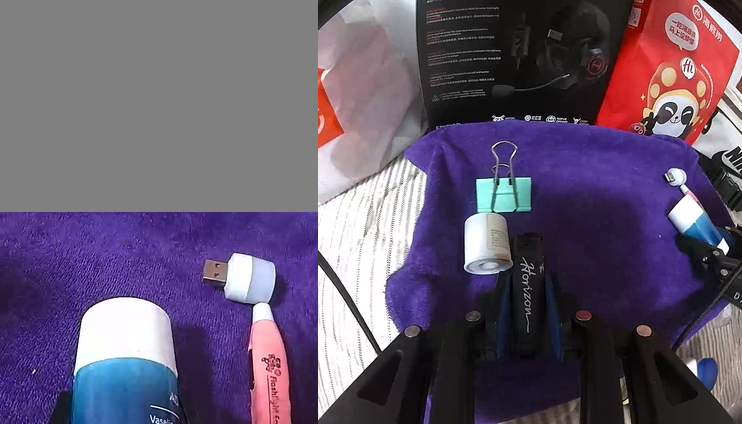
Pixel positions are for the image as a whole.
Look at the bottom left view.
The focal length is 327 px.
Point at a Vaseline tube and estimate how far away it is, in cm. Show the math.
Pixel: (124, 383)
Edge pixels: (70, 411), (180, 411)
Size in pixels = 180 - 70 = 110 px
Real size: about 3.4 cm
Distance = focal length * real size / size in pixels = 327 * 3.4 / 110 = 10.1 cm
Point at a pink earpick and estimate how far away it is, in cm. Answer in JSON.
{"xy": [269, 389], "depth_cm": 11.9}
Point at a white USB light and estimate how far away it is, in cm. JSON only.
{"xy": [246, 277], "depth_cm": 14.2}
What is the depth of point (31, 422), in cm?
12.4
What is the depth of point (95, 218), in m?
0.185
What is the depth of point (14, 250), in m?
0.178
